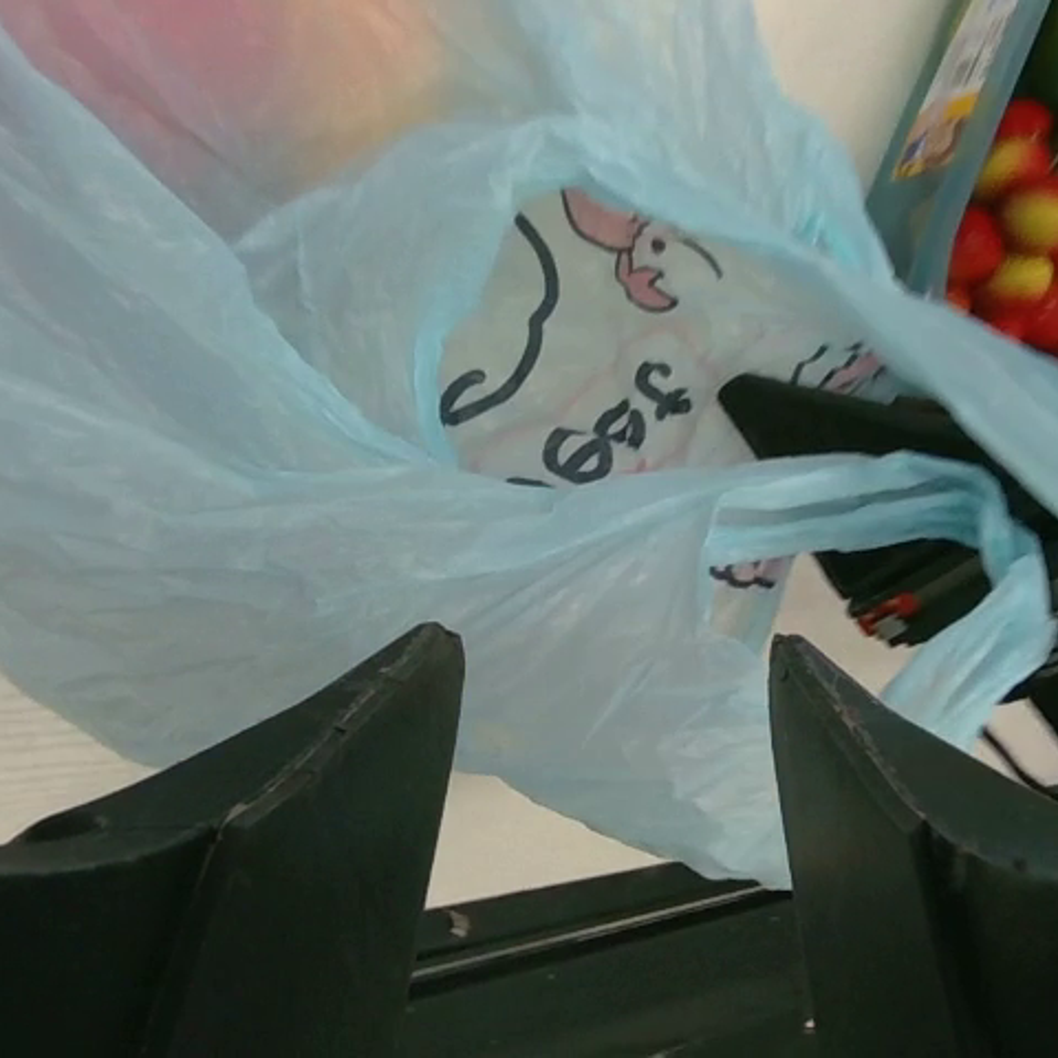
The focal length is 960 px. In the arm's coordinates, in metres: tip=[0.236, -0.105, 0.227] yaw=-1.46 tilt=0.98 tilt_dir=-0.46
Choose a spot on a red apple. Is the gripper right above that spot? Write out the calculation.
Red apple: pixel (975, 258)
Spot straight below the gripper: (404, 586)
Offset right in the picture ≈ 0.326 m
Offset up in the picture ≈ 0.118 m
Picture right, in the arm's axes = (cos(yaw), sin(yaw)) = (cos(-1.46), sin(-1.46)) = (0.111, -0.994)
Picture up, in the arm's axes = (-sin(yaw), cos(yaw)) = (0.994, 0.111)
Move = offset right · picture right + offset up · picture up = 0.326 · (0.111, -0.994) + 0.118 · (0.994, 0.111) = (0.153, -0.311) m
Goal = tip + move = (0.236, -0.105) + (0.153, -0.311) = (0.389, -0.416) m
Length of the move = √(0.153² + (-0.311)²) = 0.347 m
Lined up (within 0.02 m)? 0.347 ≥ 0.02, so no
